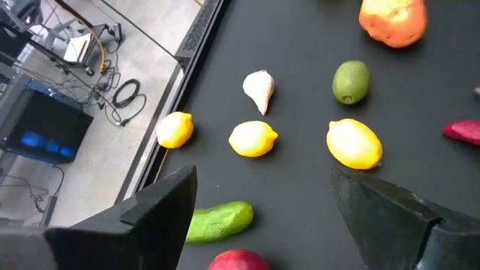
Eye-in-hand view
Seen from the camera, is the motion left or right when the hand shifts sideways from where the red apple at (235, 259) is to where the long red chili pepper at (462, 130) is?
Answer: Right
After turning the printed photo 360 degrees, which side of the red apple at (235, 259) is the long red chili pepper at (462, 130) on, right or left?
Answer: Right
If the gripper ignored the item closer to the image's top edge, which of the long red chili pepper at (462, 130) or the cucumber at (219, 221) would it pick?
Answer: The cucumber
